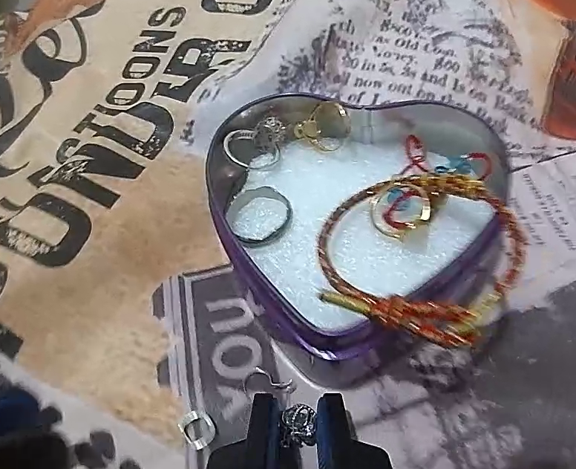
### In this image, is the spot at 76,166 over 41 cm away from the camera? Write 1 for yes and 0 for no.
0

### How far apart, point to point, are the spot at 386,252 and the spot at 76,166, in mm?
125

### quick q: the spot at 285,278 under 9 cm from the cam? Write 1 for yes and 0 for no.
0

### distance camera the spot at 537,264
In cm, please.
14.3

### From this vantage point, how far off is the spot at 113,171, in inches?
6.9

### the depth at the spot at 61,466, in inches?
4.1

